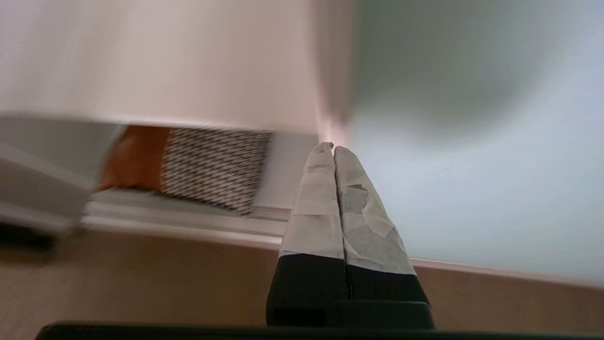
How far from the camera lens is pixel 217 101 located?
15.20 inches

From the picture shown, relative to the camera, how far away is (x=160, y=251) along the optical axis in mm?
862

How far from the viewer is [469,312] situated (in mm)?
751

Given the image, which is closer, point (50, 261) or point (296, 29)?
point (296, 29)

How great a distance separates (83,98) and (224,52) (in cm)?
20.2

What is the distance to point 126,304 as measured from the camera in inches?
32.11

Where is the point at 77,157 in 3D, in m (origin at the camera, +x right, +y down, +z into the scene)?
(-0.595, -0.037, 0.783)

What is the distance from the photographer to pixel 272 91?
38.2cm

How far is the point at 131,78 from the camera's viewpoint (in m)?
0.412

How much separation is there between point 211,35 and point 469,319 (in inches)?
33.04

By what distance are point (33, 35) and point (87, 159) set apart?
1.424 feet

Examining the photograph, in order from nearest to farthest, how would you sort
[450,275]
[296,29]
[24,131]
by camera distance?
[296,29] → [24,131] → [450,275]

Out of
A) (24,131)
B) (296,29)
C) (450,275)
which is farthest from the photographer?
(450,275)

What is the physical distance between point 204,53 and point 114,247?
731 millimetres

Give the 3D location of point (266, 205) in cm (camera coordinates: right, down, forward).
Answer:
(-10.0, 9.1, 80.3)

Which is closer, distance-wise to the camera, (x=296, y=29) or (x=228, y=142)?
(x=296, y=29)

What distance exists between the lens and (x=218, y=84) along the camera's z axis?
39.4 centimetres

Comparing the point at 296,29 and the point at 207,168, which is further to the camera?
the point at 207,168

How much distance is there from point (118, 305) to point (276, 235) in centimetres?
48.1

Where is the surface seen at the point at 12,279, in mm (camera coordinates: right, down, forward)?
(-836, 310, 861)

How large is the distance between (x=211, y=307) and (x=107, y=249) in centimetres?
36.1

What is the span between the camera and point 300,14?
40.4 centimetres

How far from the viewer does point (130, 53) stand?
0.427 metres
